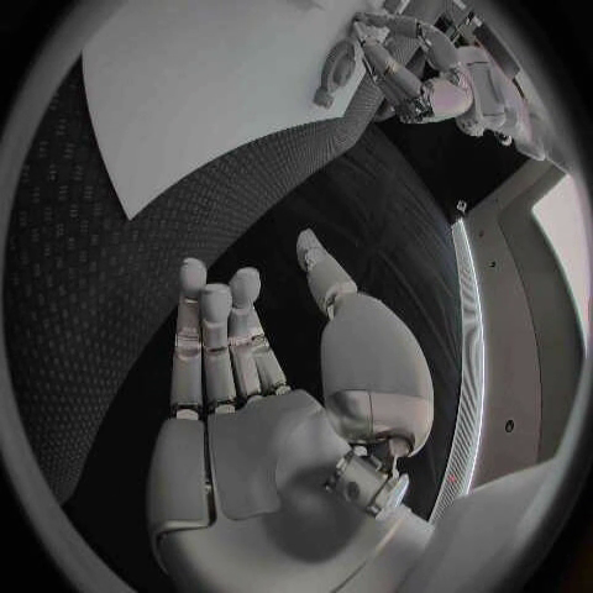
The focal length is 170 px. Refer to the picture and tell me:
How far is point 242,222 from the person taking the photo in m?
0.25

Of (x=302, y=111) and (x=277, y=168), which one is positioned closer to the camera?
(x=302, y=111)

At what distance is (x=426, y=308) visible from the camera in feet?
2.93

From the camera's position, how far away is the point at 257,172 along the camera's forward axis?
0.19 m

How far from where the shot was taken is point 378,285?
0.81 metres

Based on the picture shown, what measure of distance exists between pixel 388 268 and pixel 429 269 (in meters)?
0.52

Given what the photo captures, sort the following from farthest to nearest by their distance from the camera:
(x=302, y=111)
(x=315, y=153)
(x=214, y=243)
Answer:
1. (x=315, y=153)
2. (x=214, y=243)
3. (x=302, y=111)

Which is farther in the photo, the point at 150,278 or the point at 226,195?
the point at 226,195

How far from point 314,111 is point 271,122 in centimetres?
9.2

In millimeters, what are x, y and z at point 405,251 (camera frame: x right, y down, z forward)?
(798, -244, 981)

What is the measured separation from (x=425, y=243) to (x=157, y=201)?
162.6 cm

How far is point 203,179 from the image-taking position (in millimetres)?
122

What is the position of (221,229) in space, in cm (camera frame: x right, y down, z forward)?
(-9.7, -7.3, 20.9)

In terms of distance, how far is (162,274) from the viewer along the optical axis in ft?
0.48

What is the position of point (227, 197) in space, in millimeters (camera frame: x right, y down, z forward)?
(-75, -92, 173)

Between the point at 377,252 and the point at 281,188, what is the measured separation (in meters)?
0.80

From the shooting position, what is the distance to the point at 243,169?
0.532 feet

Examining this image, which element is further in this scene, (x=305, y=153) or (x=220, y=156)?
(x=305, y=153)

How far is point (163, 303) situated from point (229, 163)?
16.0 cm

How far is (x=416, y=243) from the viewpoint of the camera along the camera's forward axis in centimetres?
105.7

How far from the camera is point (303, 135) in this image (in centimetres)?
20.5

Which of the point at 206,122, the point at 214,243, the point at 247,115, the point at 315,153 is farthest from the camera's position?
the point at 315,153
